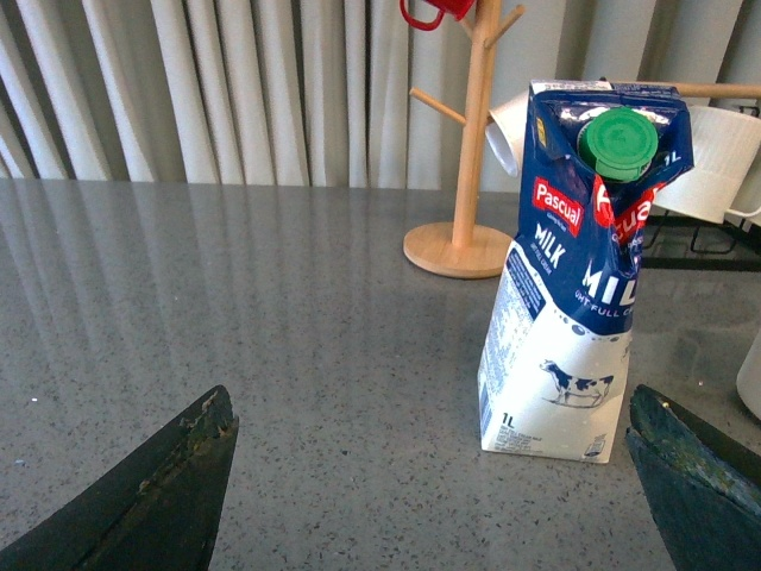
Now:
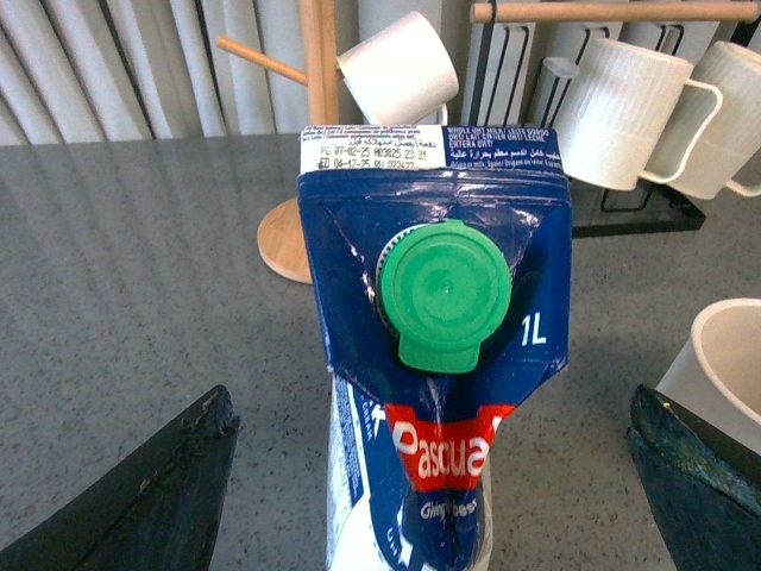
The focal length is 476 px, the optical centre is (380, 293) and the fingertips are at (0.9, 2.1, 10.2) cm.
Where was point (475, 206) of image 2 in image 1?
[633, 108]
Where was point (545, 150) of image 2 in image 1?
[671, 92]
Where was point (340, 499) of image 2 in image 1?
[518, 329]
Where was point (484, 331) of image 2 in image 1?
[643, 160]
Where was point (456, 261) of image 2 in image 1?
[627, 125]
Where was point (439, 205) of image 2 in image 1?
[614, 106]
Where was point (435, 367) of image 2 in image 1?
[616, 176]
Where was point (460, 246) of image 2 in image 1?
[629, 119]
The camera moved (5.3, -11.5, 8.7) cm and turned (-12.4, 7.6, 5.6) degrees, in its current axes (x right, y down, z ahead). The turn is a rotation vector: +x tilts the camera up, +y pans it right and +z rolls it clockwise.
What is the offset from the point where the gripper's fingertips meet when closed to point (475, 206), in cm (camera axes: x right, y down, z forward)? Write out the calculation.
In image 1: (633, 108)
Lens distortion: small
Corrected for the turn = (633, 108) rotated by (12.4, -7.6, -5.6) degrees = (556, -31)
Parallax in y = -31 − 206 = -237 px
Pixels from centre = -31 − 293 = -324 px
Depth = (focal length × move down − pixels from centre × move ahead) ÷ parallax = (476 × (-11.5) − (-324) × 8.7) ÷ (-237) = (-5474 − (-2818.8)) ÷ (-237) = -2655.2 ÷ (-237) = 11.2 cm
Right of the camera = (x − centre x) × depth ÷ focal length = (475 − 380) × 11.2 ÷ 476 = 2.2 cm
Down from the camera = (y − centre y) × depth ÷ focal length = (206 − 293) × 11.2 ÷ 476 = -2.0 cm
Offset = (right, down, depth) − fingertips = (2.2, -2.0, 11.2) − (0.9, 2.1, 10.2) = (1.3, -4.1, 1.0) cm
If I closed now, would that point be between the fingertips? no
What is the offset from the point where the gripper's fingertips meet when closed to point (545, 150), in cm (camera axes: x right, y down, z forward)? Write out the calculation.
In image 1: (671, 92)
Lens distortion: small
Corrected for the turn = (671, 92) rotated by (12.4, -7.6, -5.6) degrees = (594, -51)
Parallax in y = -51 − 150 = -201 px
Pixels from centre = -51 − 293 = -344 px
Depth = (focal length × move down − pixels from centre × move ahead) ÷ parallax = (476 × (-11.5) − (-344) × 8.7) ÷ (-201) = (-5474 − (-2992.8)) ÷ (-201) = -2481.2 ÷ (-201) = 12.3 cm
Right of the camera = (x − centre x) × depth ÷ focal length = (545 − 380) × 12.3 ÷ 476 = 4.3 cm
Down from the camera = (y − centre y) × depth ÷ focal length = (150 − 293) × 12.3 ÷ 476 = -3.7 cm
Offset = (right, down, depth) − fingertips = (4.3, -3.7, 12.3) − (0.9, 2.1, 10.2) = (3.4, -5.8, 2.1) cm
If I closed now, would that point be between the fingertips? no
